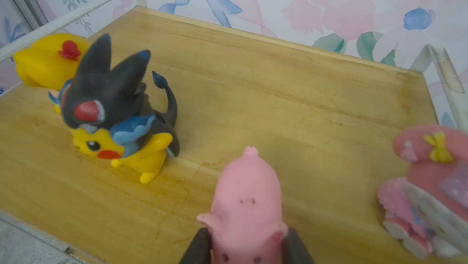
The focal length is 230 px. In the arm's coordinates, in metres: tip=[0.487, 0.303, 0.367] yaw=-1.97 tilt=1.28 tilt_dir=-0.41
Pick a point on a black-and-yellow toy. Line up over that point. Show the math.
Black-and-yellow toy: at (119, 119)
Spot straight below the gripper: (250, 240)
Gap right in the image ≈ -0.055 m
Gap up in the image ≈ 0.031 m
Image right, in the arm's axes = (cos(yaw), sin(yaw)) = (cos(-1.97), sin(-1.97)) = (-0.389, -0.921)
Image up, in the arm's axes = (-sin(yaw), cos(yaw)) = (0.921, -0.389)
Move = gap right * image right + gap up * image up = -0.055 * (-0.389, -0.921) + 0.031 * (0.921, -0.389) = (0.050, 0.039) m
Target = tip + move = (0.487, 0.303) + (0.050, 0.039) = (0.537, 0.342) m
Distance to move = sqrt(0.050^2 + 0.039^2) = 0.063 m
Lined up before the move (within 0.02 m)? 0.063 >= 0.02, so no
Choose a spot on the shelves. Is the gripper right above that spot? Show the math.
Shelves: at (290, 102)
Spot straight below the gripper: (250, 240)
Gap right in the image ≈ 0.029 m
Gap up in the image ≈ 0.091 m
Image right, in the arm's axes = (cos(yaw), sin(yaw)) = (cos(-1.97), sin(-1.97)) = (-0.389, -0.921)
Image up, in the arm's axes = (-sin(yaw), cos(yaw)) = (0.921, -0.389)
Move = gap right * image right + gap up * image up = 0.029 * (-0.389, -0.921) + 0.091 * (0.921, -0.389) = (0.073, -0.062) m
Target = tip + move = (0.487, 0.303) + (0.073, -0.062) = (0.560, 0.241) m
Distance to move = sqrt(0.073^2 + (-0.062)^2) = 0.096 m
Lined up (within 0.02 m)? 0.096 >= 0.02, so no
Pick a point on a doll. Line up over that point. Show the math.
Doll: at (44, 62)
Spot straight below the gripper: (250, 240)
Gap right in the image ≈ -0.095 m
Gap up in the image ≈ 0.052 m
Image right, in the arm's axes = (cos(yaw), sin(yaw)) = (cos(-1.97), sin(-1.97)) = (-0.389, -0.921)
Image up, in the arm's axes = (-sin(yaw), cos(yaw)) = (0.921, -0.389)
Move = gap right * image right + gap up * image up = -0.095 * (-0.389, -0.921) + 0.052 * (0.921, -0.389) = (0.085, 0.067) m
Target = tip + move = (0.487, 0.303) + (0.085, 0.067) = (0.572, 0.370) m
Distance to move = sqrt(0.085^2 + 0.067^2) = 0.108 m
Lined up before the move (within 0.02 m)? 0.108 >= 0.02, so no
